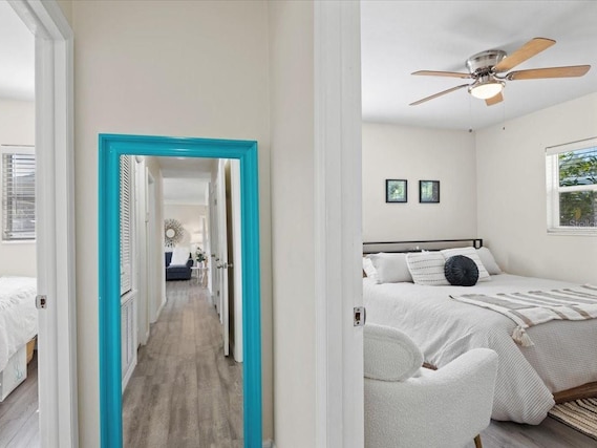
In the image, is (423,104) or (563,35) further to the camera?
(423,104)

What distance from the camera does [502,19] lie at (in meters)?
2.53

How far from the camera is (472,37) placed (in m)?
2.75

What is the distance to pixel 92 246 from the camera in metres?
1.82

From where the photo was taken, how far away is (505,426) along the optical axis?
245 cm

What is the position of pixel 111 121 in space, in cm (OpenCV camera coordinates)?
(-95, -53, 186)

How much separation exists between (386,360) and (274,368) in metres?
0.69

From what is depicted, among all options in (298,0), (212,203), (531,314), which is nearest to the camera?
(298,0)

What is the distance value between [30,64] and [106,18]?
1.63 m

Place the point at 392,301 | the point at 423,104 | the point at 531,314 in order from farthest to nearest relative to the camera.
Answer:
the point at 423,104 > the point at 392,301 > the point at 531,314

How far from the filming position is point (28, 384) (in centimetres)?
295

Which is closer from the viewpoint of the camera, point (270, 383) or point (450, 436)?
point (450, 436)

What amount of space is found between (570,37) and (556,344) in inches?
87.5

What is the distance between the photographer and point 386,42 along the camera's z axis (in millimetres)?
2754

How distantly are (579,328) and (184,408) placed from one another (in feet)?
8.92

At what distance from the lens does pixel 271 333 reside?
6.66ft

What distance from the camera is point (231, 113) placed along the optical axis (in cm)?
201

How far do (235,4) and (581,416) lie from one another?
3373 mm

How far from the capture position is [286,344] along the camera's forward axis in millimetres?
1734

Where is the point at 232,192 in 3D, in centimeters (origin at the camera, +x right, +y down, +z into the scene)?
(-37, -18, 205)

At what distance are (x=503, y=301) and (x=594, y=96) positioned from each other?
261cm

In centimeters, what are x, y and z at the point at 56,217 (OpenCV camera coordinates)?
(-113, -3, 169)

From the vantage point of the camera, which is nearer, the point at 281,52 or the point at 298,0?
the point at 298,0
